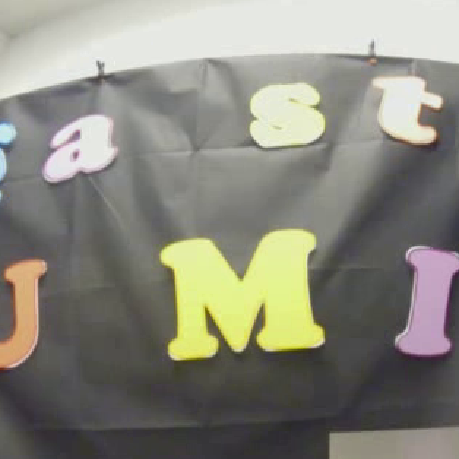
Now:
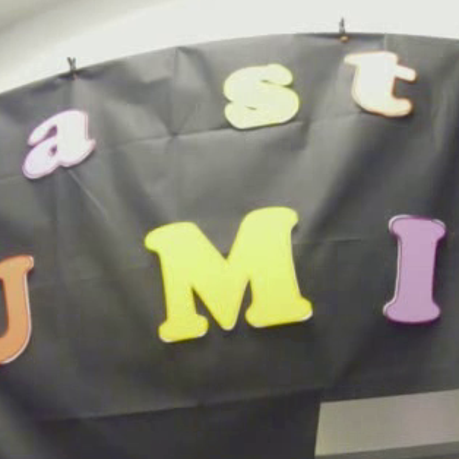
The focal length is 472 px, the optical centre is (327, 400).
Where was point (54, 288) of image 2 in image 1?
[65, 296]
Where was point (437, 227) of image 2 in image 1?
[454, 260]
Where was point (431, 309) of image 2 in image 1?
[443, 343]
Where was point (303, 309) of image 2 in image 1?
[315, 335]
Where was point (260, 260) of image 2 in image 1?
[275, 283]
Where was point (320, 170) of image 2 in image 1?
[341, 195]
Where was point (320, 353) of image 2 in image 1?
[329, 380]
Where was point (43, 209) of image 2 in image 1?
[60, 214]
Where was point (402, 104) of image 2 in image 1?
[427, 132]
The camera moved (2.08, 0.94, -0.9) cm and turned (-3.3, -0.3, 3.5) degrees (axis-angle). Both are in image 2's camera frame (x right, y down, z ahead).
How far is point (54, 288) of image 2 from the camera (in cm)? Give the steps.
Match in image 1: (65, 296)
Lens distortion: too large to triangulate
Estimated depth ≈ 99.9 cm
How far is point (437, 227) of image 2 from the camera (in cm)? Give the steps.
Match in image 1: (454, 260)
Lens distortion: too large to triangulate
Estimated depth ≈ 105.0 cm
